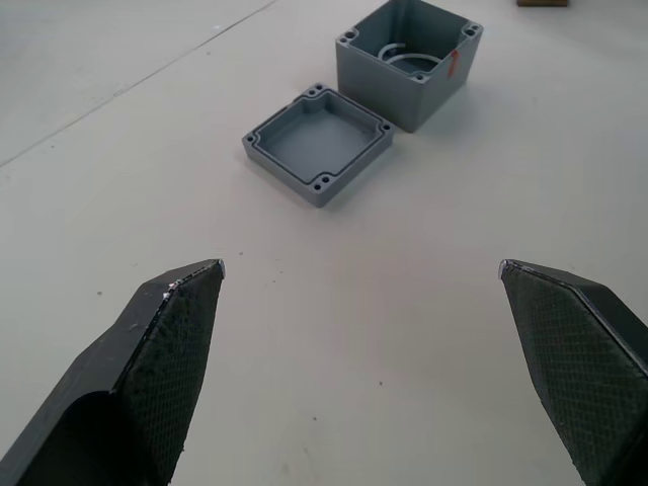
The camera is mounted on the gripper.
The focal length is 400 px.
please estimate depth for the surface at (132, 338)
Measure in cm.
It's 6 cm away.
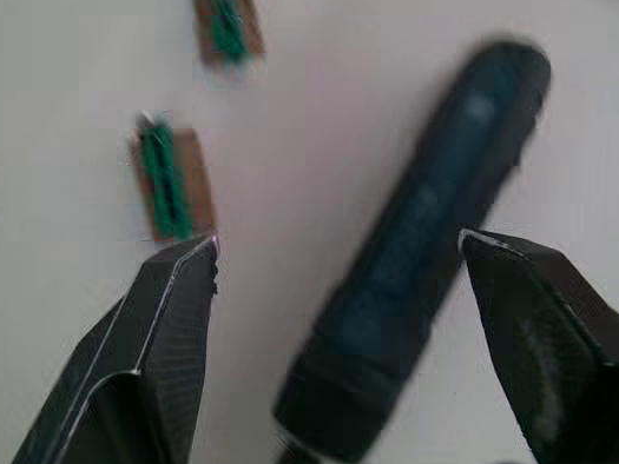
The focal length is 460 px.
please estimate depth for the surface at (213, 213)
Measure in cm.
It's 18 cm away.
